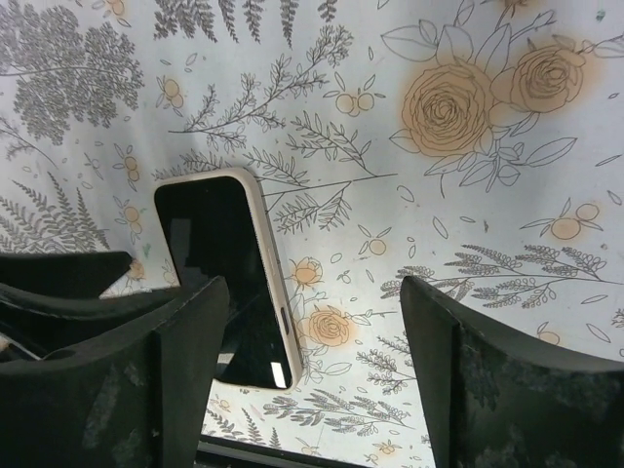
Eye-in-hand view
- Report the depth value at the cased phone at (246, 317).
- 9.7 inches
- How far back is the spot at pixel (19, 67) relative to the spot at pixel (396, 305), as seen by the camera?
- 1.4 inches
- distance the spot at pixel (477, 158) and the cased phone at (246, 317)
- 6.5 inches
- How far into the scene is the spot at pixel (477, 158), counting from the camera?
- 7.0 inches
